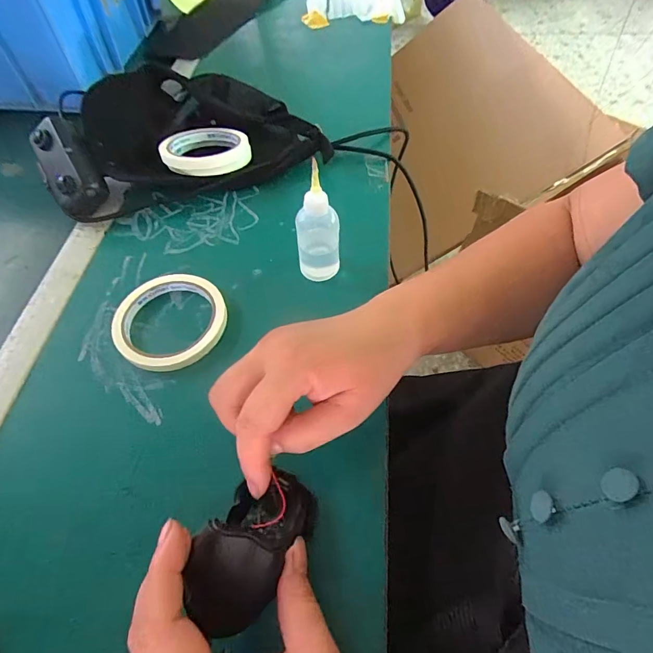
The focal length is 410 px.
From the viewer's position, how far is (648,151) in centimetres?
22.5

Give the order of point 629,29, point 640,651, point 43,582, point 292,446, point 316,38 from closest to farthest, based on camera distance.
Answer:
point 640,651, point 292,446, point 43,582, point 316,38, point 629,29

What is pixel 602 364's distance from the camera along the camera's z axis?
0.17m

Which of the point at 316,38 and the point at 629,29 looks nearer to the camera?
the point at 316,38

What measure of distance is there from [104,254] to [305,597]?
1.188 ft

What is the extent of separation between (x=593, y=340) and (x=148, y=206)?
430 millimetres

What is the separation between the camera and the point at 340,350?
0.22 metres

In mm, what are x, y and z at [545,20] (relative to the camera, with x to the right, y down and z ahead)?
(1126, -1576, 2085)

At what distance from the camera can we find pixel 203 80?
0.48 m

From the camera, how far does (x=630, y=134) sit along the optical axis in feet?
2.88

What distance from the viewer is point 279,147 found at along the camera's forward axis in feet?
1.56

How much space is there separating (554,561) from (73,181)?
49.1 centimetres

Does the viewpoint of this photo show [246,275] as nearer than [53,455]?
No

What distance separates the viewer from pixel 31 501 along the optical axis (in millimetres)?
283

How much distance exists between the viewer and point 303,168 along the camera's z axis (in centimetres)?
45.9

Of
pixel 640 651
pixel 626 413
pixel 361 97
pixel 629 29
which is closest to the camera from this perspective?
pixel 640 651

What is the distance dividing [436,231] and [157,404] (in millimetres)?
1087

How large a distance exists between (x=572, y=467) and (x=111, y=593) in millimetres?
277

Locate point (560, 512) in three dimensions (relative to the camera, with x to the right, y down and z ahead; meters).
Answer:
(0.095, 0.076, 0.165)

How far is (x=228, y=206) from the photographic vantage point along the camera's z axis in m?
0.45

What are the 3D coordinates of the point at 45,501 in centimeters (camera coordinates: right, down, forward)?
(-19.7, 12.2, 28.4)

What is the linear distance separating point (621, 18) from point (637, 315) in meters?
2.76

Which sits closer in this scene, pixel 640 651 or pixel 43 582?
pixel 640 651
